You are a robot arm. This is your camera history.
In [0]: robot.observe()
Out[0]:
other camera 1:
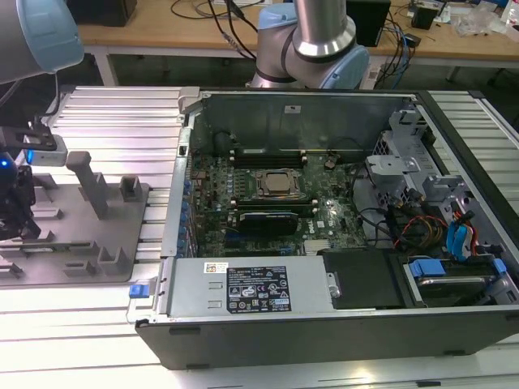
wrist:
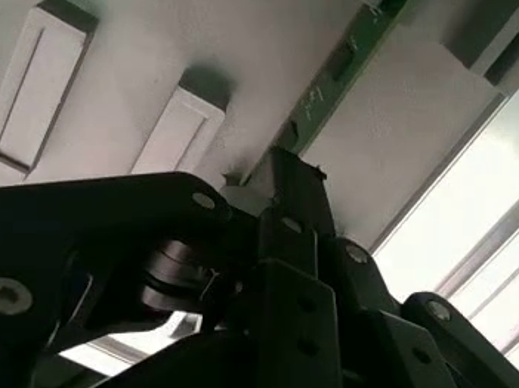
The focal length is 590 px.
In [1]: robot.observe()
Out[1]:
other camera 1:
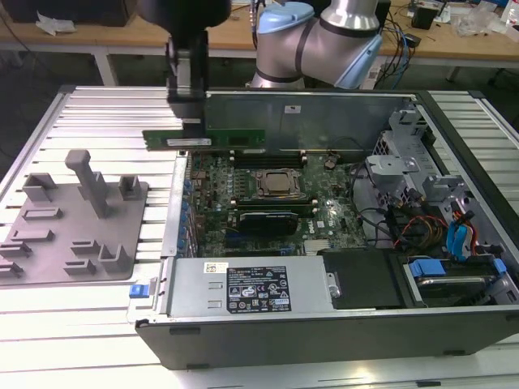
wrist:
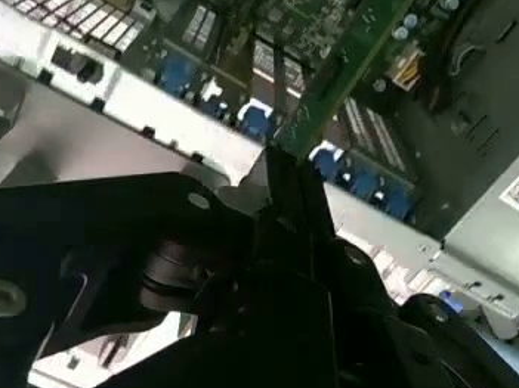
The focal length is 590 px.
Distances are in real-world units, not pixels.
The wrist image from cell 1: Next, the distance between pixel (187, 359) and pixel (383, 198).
8.6 inches
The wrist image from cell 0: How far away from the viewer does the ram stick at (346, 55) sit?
6.9 inches
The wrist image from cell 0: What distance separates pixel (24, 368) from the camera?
2.8 inches
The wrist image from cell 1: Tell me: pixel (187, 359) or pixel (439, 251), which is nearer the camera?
pixel (187, 359)
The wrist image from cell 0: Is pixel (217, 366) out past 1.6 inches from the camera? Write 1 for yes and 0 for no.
1
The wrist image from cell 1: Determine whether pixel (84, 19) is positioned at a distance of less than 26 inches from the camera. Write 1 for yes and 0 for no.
1
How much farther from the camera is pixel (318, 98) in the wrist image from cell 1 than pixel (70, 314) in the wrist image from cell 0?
3.1 inches
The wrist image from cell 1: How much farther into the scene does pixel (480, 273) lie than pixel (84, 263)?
6.9 inches
